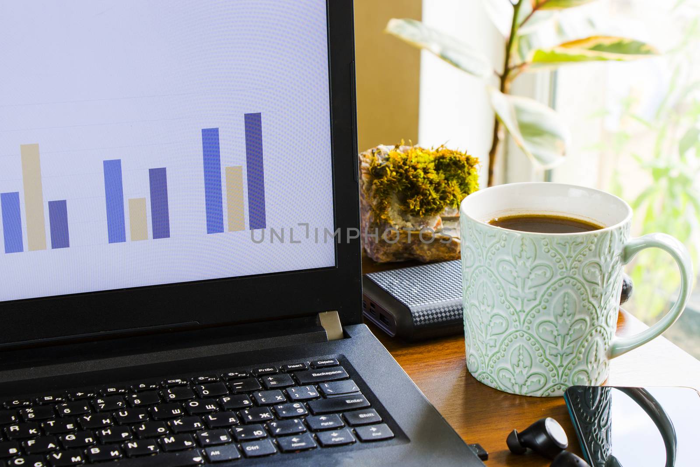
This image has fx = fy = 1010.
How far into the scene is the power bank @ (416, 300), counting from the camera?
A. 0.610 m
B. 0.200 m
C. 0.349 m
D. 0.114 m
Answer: A.
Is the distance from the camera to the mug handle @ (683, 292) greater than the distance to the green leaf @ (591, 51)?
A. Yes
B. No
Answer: B.
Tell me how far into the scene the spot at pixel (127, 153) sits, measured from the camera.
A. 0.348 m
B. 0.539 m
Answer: B.
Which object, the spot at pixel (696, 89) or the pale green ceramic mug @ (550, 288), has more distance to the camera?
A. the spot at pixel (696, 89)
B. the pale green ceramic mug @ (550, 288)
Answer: A.
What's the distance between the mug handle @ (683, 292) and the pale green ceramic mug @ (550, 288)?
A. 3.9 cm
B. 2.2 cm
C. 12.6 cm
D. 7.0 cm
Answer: D.
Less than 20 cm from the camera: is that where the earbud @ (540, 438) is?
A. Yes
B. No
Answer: B.
